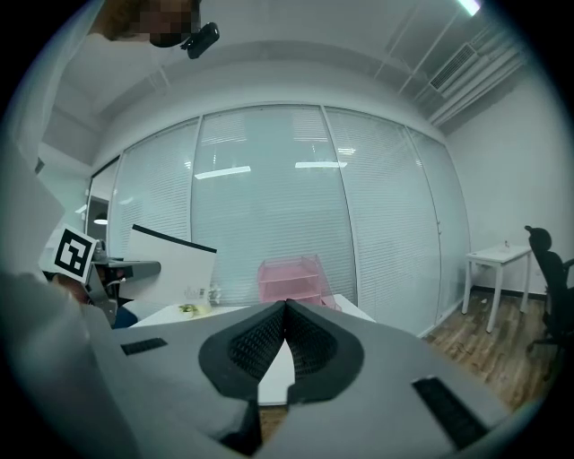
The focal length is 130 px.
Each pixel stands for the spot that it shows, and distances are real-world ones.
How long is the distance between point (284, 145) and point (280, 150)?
0.055 meters

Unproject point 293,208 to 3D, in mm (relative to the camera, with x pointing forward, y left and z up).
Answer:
(858, -40, 131)

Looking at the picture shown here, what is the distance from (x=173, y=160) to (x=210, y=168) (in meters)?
0.388

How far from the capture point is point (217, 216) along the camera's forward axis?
0.816 m

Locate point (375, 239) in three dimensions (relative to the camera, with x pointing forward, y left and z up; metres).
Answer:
(0.882, -0.638, -0.079)

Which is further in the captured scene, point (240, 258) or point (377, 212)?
point (377, 212)

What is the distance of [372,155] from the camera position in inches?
38.70

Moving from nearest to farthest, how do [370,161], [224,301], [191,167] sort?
[224,301] → [191,167] → [370,161]

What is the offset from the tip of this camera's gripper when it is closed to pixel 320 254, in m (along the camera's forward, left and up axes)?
(0.731, -0.217, -0.108)

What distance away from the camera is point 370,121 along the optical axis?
1.056 m

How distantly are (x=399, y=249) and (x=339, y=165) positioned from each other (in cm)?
81.7

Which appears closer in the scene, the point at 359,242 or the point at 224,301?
the point at 224,301

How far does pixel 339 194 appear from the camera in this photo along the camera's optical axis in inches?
35.31

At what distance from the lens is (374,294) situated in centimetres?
83.4

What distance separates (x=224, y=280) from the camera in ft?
2.529

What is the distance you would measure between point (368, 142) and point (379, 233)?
32.40 inches

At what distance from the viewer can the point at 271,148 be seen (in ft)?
2.961

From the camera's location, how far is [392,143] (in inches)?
40.94

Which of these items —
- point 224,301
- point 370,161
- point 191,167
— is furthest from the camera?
point 370,161

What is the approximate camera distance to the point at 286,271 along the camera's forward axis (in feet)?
2.057

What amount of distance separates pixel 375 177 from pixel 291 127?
2.607 feet

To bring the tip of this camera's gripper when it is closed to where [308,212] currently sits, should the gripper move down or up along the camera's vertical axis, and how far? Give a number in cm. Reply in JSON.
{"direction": "up", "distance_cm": 15.6}

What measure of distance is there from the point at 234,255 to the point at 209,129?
1.054 m

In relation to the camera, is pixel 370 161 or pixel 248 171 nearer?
pixel 248 171

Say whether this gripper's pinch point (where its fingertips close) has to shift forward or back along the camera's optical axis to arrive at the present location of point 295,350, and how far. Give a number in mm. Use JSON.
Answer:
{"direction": "back", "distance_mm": 18}

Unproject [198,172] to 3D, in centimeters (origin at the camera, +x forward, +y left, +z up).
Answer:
(84.1, 64.6, 41.0)

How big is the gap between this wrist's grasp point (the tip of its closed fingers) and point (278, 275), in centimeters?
44.8
